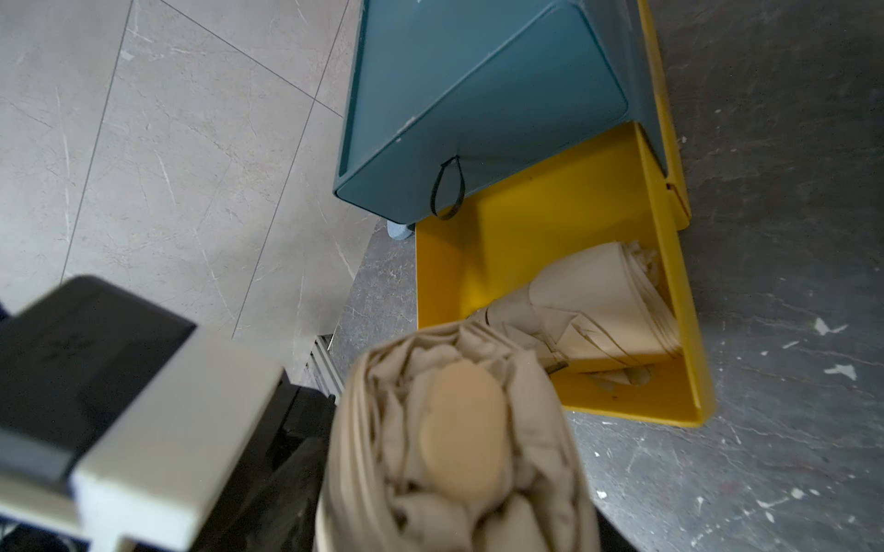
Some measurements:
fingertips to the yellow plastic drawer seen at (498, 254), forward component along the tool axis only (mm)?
220 millimetres ahead.
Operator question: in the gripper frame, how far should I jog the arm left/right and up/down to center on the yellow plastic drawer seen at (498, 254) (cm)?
You'd move 6.5 centimetres right and 2.9 centimetres down.
